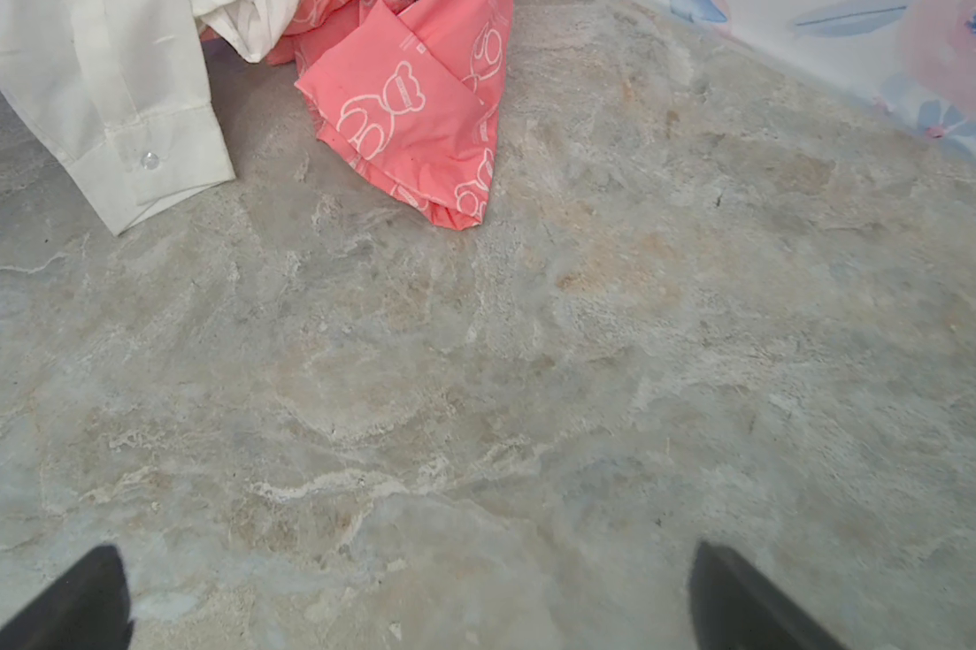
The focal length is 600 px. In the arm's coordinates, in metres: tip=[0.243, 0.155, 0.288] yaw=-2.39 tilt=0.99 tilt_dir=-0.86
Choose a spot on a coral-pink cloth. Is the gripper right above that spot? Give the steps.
Coral-pink cloth: at (400, 26)
Going straight down, the gripper lands at: (376, 597)
Gap right in the picture ≈ 0.007 m
Gap up in the picture ≈ 0.295 m
Picture right, in the arm's axes = (cos(yaw), sin(yaw)) = (cos(-2.39), sin(-2.39)) = (-0.731, -0.683)
Picture up, in the arm's axes = (-sin(yaw), cos(yaw)) = (0.683, -0.731)
Move = gap right · picture right + gap up · picture up = 0.007 · (-0.731, -0.683) + 0.295 · (0.683, -0.731) = (0.196, -0.220) m
Goal = tip + move = (0.243, 0.155) + (0.196, -0.220) = (0.439, -0.065) m
Length of the move = √(0.196² + (-0.220)²) = 0.295 m
Lined up (within 0.02 m)? 0.295 ≥ 0.02, so no
